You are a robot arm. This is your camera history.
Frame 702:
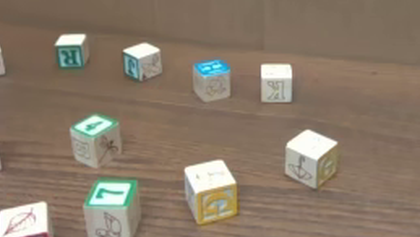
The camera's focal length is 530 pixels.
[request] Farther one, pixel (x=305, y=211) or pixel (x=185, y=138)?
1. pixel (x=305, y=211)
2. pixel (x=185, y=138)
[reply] 2. pixel (x=185, y=138)
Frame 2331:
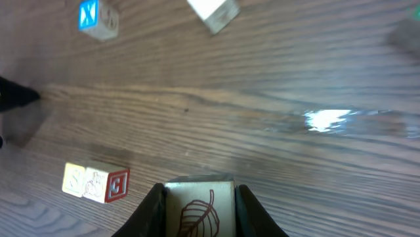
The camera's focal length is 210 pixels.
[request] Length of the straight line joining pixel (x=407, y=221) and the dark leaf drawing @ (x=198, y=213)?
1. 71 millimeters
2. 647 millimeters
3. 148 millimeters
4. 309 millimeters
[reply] 3. 148 millimeters
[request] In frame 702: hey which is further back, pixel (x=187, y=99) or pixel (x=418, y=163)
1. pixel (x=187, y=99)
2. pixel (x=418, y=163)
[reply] 1. pixel (x=187, y=99)
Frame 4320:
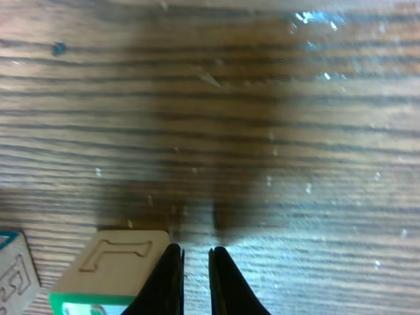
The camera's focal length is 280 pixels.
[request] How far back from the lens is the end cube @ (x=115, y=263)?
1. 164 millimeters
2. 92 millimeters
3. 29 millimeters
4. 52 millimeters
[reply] 2. 92 millimeters
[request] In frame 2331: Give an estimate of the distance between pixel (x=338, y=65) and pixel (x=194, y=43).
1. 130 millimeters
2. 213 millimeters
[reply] 1. 130 millimeters
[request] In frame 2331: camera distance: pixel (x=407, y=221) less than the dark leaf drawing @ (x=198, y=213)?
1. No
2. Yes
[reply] 1. No
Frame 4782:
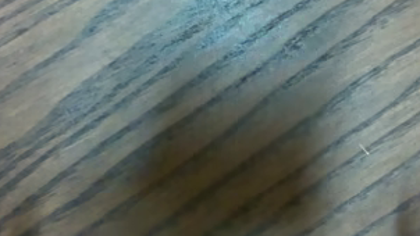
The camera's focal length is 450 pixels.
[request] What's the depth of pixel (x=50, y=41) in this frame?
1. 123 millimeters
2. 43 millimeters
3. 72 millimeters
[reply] 1. 123 millimeters
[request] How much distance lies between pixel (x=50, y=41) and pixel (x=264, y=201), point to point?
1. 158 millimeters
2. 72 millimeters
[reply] 2. 72 millimeters
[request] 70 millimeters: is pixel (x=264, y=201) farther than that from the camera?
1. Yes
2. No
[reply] 1. Yes
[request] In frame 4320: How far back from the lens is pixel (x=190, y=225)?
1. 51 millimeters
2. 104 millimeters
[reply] 2. 104 millimeters
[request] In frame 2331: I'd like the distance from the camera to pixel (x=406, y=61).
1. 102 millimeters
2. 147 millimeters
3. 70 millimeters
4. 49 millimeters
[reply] 2. 147 millimeters
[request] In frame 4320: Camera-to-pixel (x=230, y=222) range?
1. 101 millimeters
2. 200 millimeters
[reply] 1. 101 millimeters
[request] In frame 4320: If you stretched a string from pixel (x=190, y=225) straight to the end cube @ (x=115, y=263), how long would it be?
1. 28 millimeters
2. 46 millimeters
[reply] 1. 28 millimeters
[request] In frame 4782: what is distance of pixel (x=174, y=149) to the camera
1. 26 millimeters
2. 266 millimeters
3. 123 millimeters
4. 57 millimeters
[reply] 3. 123 millimeters
